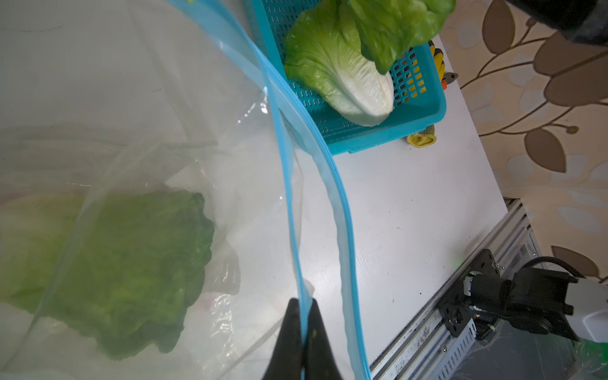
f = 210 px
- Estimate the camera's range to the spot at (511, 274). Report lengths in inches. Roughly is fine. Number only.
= 20
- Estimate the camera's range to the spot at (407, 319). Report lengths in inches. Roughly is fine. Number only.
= 15
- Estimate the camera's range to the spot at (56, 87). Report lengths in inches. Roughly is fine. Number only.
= 9
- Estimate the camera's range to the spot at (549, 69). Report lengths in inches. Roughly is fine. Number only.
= 18
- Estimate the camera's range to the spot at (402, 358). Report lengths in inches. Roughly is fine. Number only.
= 14
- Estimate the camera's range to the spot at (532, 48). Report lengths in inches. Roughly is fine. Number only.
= 18
